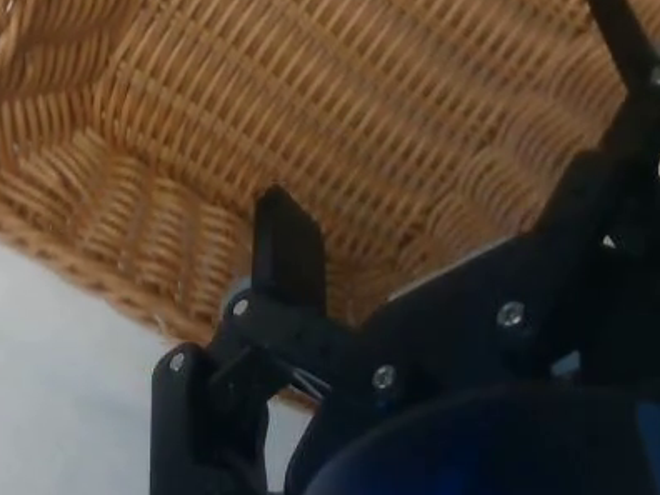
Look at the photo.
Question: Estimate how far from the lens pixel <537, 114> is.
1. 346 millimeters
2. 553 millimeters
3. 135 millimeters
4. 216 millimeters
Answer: 1. 346 millimeters

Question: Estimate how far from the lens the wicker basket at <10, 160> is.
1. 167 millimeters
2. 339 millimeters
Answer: 2. 339 millimeters

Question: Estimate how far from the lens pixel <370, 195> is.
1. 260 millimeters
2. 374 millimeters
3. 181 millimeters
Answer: 2. 374 millimeters

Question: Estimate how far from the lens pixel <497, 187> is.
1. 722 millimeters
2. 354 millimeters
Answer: 2. 354 millimeters

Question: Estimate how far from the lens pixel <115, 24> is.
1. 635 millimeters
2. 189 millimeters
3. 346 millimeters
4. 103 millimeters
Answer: 3. 346 millimeters

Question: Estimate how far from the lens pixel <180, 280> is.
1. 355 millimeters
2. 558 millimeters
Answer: 1. 355 millimeters

